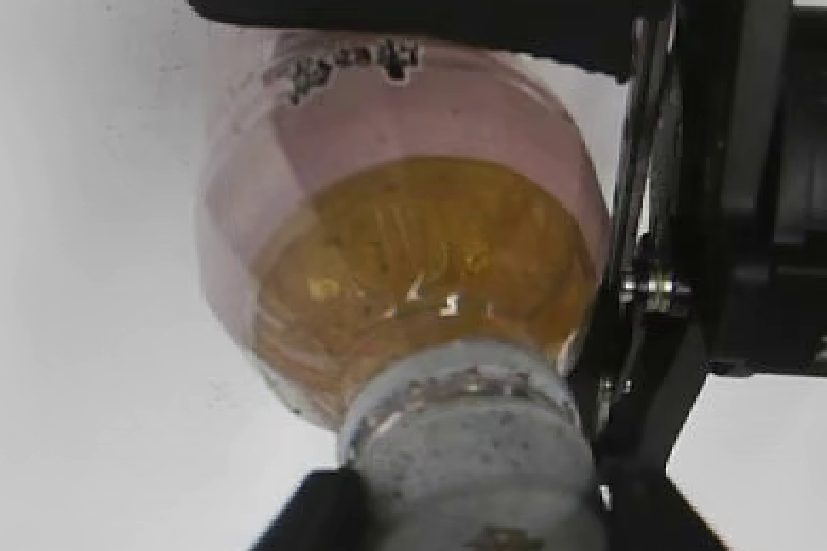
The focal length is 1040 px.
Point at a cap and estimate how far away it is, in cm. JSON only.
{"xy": [478, 496], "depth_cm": 11.1}
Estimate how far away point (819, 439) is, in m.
0.446
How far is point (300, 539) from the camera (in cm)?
9.9
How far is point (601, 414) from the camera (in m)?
0.223
